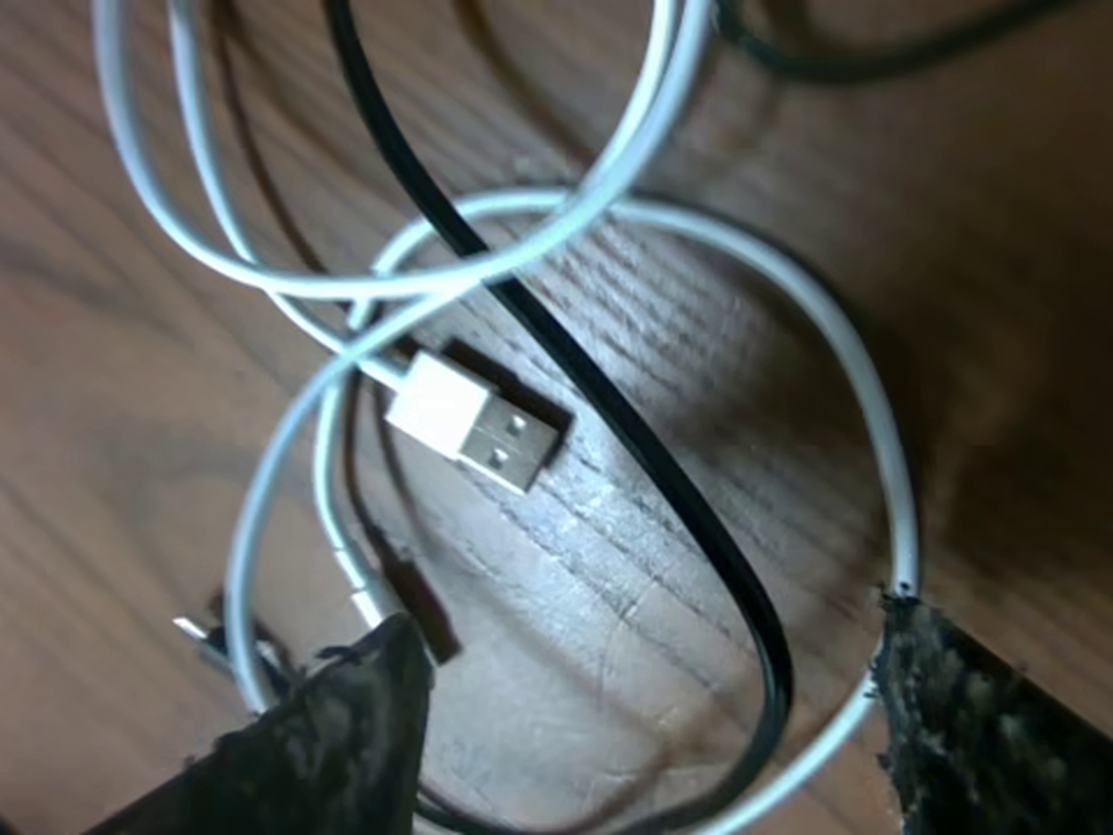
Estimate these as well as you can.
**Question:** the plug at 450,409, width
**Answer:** ~13 mm

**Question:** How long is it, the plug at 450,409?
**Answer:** ~26 mm

